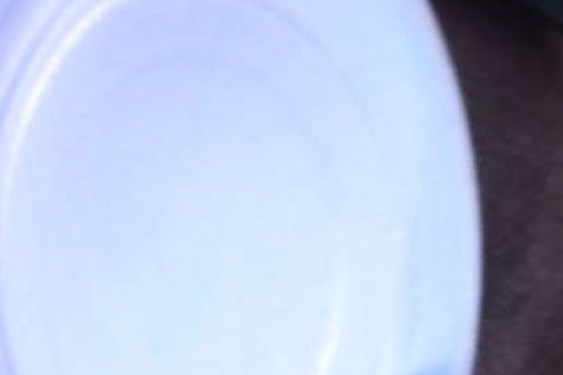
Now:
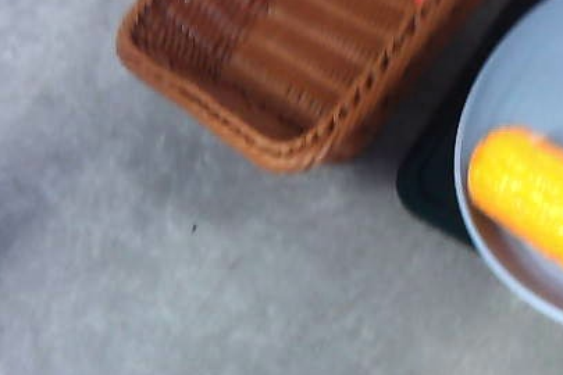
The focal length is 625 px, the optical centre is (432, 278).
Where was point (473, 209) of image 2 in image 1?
out of view
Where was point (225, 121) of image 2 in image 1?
out of view
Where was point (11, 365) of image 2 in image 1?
out of view
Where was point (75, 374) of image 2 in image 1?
out of view
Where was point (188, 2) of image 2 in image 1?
out of view
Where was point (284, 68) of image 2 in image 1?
out of view
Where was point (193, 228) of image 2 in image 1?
out of view
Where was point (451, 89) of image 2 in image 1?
out of view
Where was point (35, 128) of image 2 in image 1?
out of view
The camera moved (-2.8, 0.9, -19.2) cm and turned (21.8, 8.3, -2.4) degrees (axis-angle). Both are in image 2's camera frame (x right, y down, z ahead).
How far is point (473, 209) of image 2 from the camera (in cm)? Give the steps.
Same point in image 1: out of view, so can't triangulate
Depth ≈ 30.0 cm
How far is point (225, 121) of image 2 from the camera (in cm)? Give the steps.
Same point in image 1: out of view, so can't triangulate
Depth ≈ 33.1 cm
